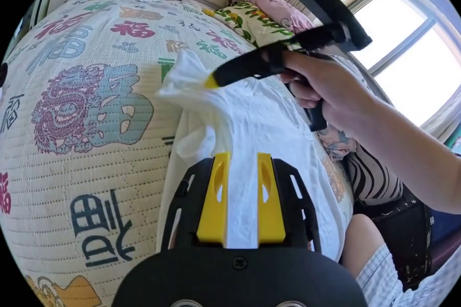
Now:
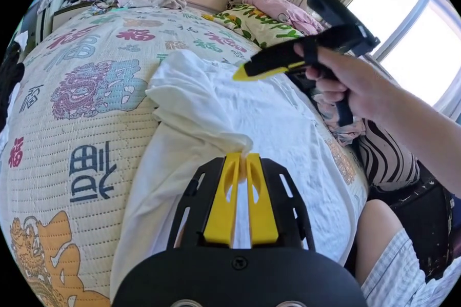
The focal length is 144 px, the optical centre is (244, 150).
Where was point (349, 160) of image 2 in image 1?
[339, 176]
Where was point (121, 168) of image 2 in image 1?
[138, 225]
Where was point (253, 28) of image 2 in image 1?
[254, 30]
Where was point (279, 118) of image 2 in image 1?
[284, 142]
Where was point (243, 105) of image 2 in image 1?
[254, 131]
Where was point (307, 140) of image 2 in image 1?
[308, 164]
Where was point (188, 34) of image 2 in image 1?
[191, 32]
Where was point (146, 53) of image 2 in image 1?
[145, 55]
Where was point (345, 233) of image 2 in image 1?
[335, 250]
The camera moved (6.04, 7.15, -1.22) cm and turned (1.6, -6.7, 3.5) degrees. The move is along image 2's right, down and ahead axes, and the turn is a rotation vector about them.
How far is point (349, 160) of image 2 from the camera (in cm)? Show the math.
In image 1: (339, 176)
Lens distortion: too large to triangulate
Estimated depth ≈ 57.9 cm
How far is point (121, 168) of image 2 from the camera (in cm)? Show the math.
In image 1: (138, 225)
Lens distortion: too large to triangulate
Estimated depth ≈ 14.7 cm
